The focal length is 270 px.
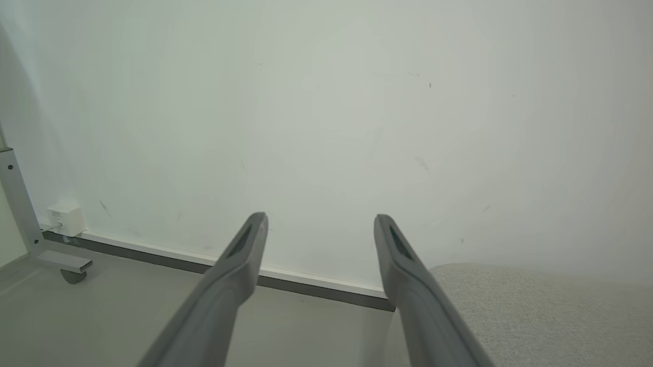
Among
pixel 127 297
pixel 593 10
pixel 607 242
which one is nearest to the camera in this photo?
pixel 593 10

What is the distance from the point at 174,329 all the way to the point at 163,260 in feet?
3.08

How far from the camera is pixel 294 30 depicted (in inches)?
22.50

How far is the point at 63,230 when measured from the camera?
0.81 metres

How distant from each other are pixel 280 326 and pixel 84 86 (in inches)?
31.88

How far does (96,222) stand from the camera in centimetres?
83.7

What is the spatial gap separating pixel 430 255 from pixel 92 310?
2.937 ft

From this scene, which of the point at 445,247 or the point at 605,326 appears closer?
the point at 605,326

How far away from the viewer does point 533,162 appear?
567mm

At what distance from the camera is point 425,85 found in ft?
1.83

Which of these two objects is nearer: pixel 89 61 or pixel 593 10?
pixel 593 10

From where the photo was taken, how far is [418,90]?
1.853 feet

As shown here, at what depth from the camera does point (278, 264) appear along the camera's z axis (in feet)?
2.53

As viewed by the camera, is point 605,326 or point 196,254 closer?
point 605,326

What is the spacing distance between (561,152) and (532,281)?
0.33 metres

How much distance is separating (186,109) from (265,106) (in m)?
0.20

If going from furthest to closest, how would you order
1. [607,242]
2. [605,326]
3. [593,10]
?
[607,242] → [593,10] → [605,326]

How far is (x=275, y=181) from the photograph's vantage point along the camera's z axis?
0.69 m

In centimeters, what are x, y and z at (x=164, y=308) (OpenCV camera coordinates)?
(-44.2, 33.9, 69.3)

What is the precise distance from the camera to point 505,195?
59.9 centimetres

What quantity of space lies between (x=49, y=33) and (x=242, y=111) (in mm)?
555

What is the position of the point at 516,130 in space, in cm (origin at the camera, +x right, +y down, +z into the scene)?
(38.8, -10.9, 55.4)

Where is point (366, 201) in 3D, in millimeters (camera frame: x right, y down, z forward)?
(98, 46, 662)
